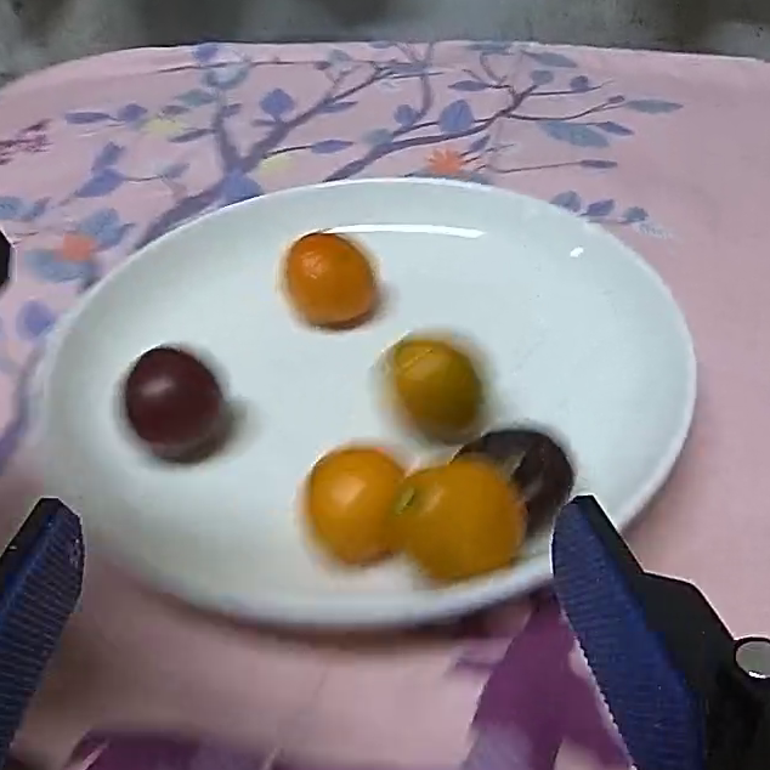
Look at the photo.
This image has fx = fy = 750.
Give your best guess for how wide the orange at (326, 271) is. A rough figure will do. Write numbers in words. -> four centimetres
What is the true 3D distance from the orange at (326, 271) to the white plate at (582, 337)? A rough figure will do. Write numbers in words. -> eleven centimetres
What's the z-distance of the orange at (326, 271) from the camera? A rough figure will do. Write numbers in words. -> thirty-two centimetres
